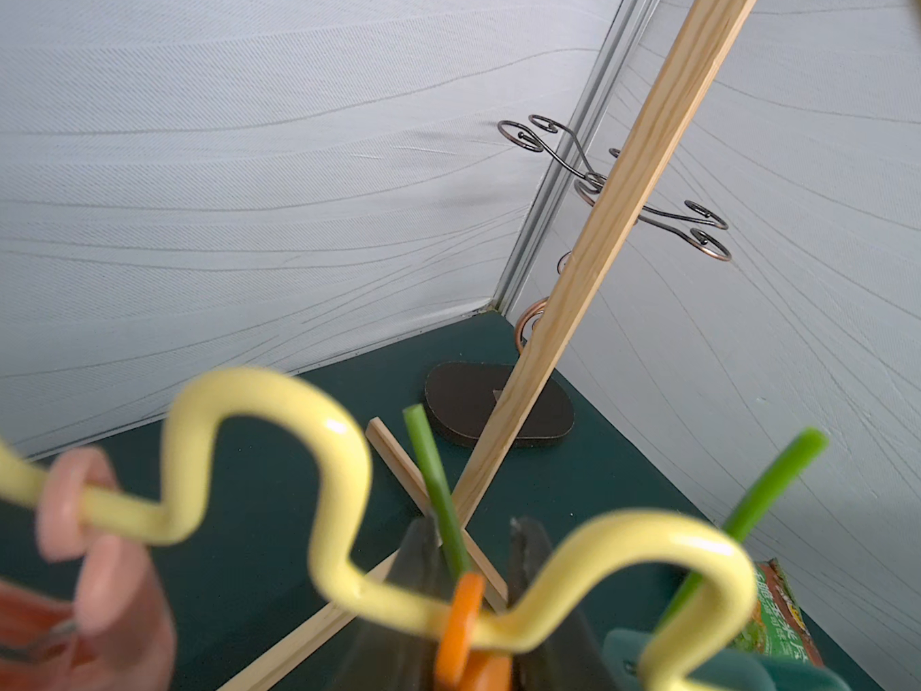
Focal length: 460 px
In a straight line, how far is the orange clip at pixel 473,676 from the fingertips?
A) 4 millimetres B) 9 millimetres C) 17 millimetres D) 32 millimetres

D

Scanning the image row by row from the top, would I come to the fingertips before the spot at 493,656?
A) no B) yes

B

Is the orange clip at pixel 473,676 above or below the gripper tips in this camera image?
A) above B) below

B

